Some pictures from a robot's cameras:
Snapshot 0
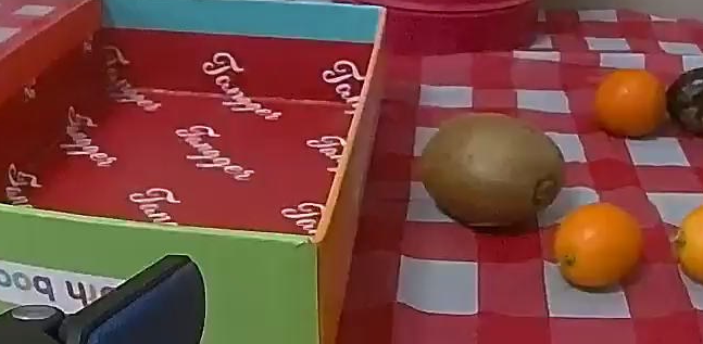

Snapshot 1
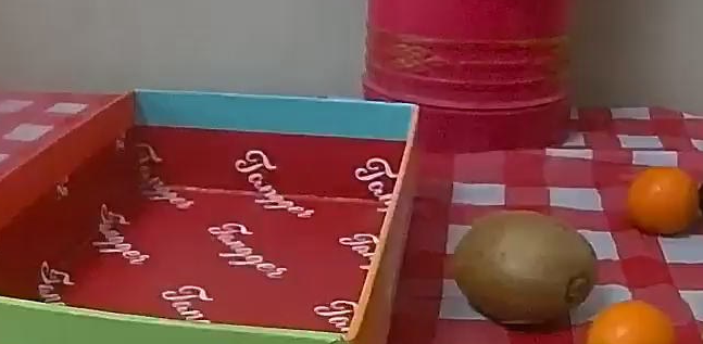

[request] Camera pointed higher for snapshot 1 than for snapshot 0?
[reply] yes
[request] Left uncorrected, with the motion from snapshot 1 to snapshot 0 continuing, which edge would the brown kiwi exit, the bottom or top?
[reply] top
